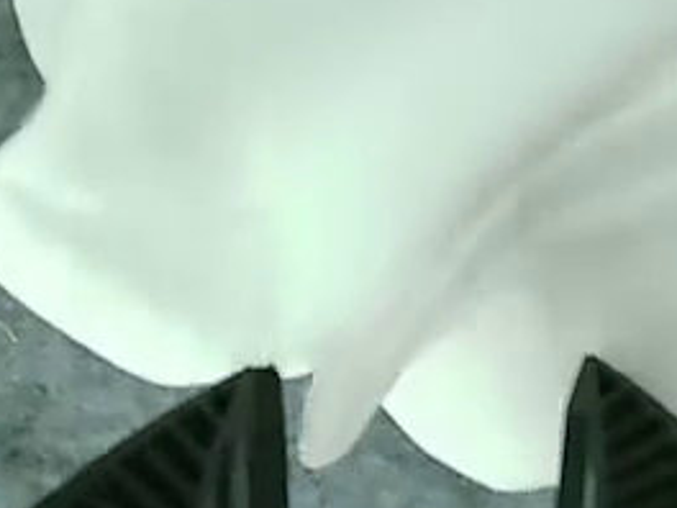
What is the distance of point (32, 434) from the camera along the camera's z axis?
160 mm

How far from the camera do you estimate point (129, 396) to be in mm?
159

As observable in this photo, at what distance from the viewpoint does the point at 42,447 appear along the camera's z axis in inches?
6.35

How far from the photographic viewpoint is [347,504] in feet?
0.545

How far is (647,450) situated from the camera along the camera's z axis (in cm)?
11.3

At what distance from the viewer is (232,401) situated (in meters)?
0.122

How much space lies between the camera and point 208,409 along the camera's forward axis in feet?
0.394

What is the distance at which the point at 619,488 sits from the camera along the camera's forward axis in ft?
0.354
